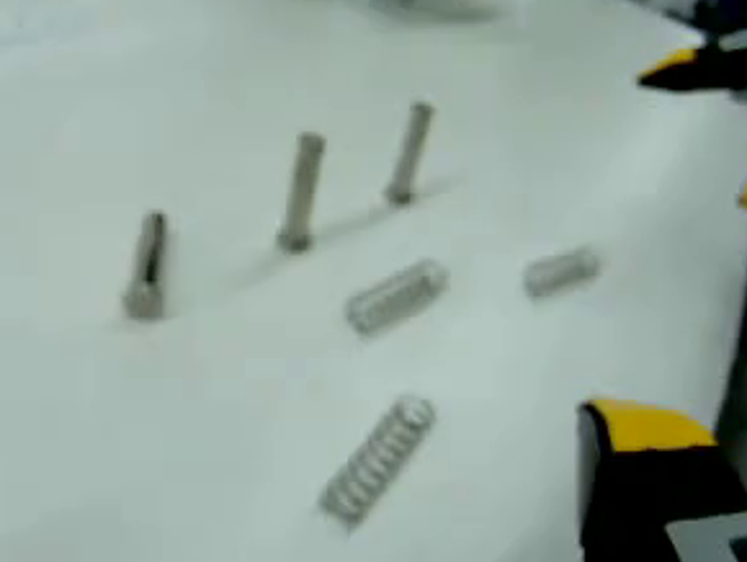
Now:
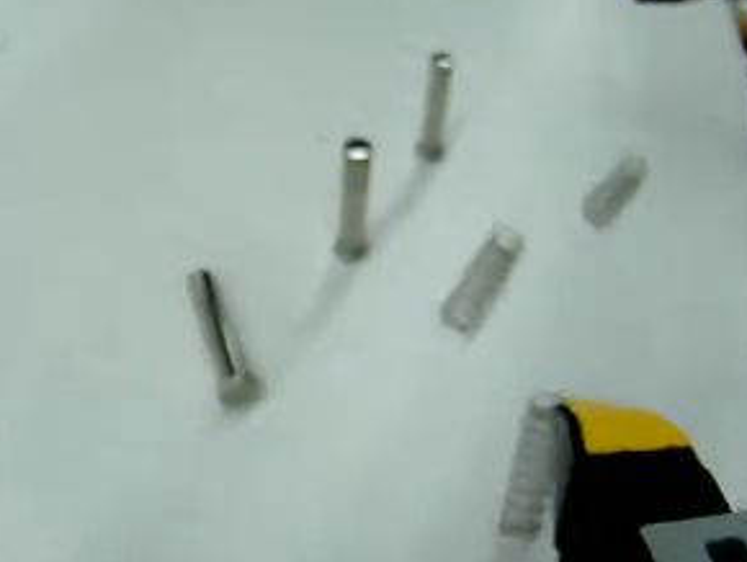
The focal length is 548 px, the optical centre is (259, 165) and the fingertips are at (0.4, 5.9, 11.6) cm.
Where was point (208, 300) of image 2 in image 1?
[154, 233]
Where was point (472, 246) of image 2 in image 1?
[397, 266]
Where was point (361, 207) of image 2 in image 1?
[307, 202]
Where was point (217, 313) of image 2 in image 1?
[158, 242]
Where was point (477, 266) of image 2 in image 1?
[393, 282]
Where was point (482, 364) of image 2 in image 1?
[369, 363]
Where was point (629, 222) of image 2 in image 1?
[566, 303]
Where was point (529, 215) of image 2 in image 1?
[465, 264]
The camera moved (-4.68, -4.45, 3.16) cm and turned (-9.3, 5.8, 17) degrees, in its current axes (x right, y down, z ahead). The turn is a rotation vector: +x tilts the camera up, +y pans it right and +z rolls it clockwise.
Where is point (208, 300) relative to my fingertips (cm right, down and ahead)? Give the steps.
Same point in image 1: (154, 233)
Lens distortion: small
Without the rotation = (154, 233) rotated by (9.3, -5.8, -17) degrees = (109, 182)
Parallax in y = 182 − 300 = -118 px
Pixels from centre = 182 − 165 = 17 px
Depth = (focal length × move down − pixels from centre × move ahead) / parallax = (548 × (-4.45) − 17 × 3.16) / (-118) = (-2438.6 − 53.72) / (-118) = -2492.32 / (-118) = 21.1 cm
Right of the camera ≈ -2.0 cm
Down from the camera ≈ 5.4 cm
Offset = (right, down, depth) − fingertips = (-2.0, 5.4, 21.1) − (0.4, 5.9, 11.6) = (-2.4, -0.5, 9.5) cm
Between the fingers? no
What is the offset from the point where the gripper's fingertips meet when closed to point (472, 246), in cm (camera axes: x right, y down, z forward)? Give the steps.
Same point in image 1: (397, 266)
Lens distortion: small
Without the rotation = (397, 266) rotated by (9.3, -5.8, -17) degrees = (348, 141)
Parallax in x = 348 − 472 = -124 px
Pixels from centre = 348 − 259 = 89 px
Depth = (focal length × move right − pixels from centre × move ahead) / parallax = (548 × (-4.68) − 89 × 3.16) / (-124) = (-2564.64 − 281.24) / (-124) = -2845.88 / (-124) = 23.0 cm
Right of the camera ≈ 9.5 cm
Down from the camera ≈ 3.6 cm
Offset = (right, down, depth) − fingertips = (9.5, 3.6, 23.0) − (0.4, 5.9, 11.6) = (9.1, -2.3, 11.4) cm
Between the fingers? no
